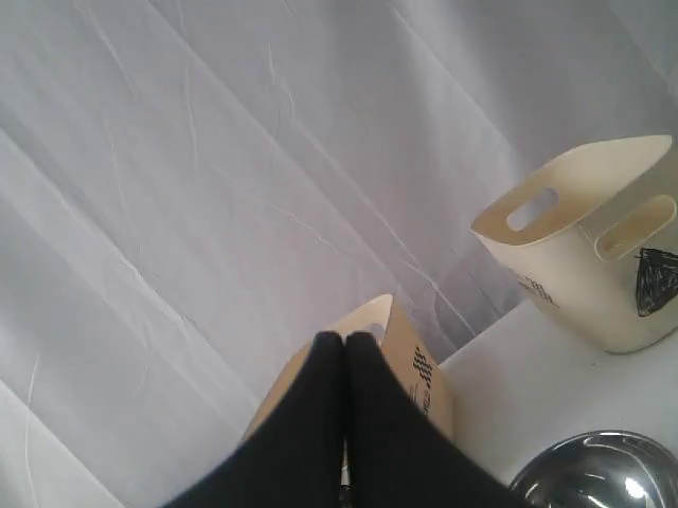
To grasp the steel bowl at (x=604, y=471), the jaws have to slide right.
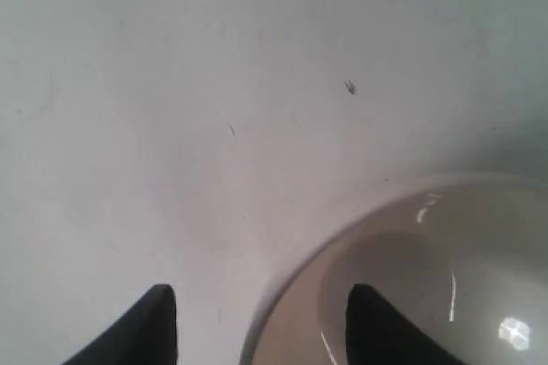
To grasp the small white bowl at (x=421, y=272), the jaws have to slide right.
